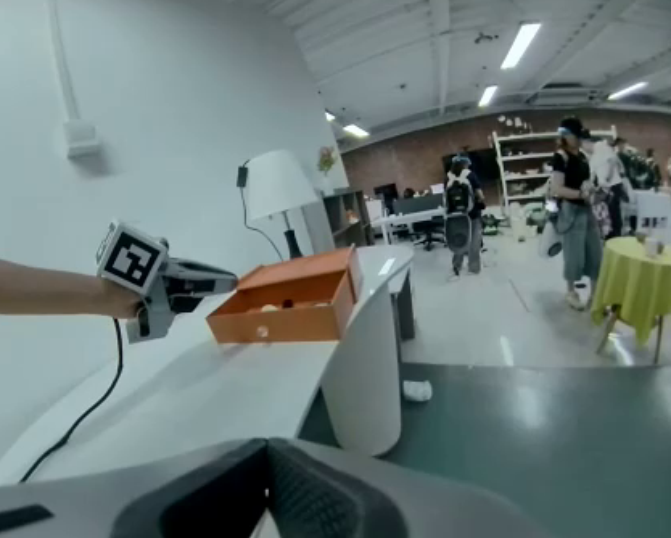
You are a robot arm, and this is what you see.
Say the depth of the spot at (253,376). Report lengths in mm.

284 mm

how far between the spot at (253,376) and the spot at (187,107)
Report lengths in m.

0.985 m

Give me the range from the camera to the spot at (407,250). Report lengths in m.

0.717 m

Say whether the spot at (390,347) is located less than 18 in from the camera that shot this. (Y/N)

N

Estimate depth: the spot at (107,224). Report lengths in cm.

45.7 cm

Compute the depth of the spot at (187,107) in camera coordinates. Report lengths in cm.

74.2 cm

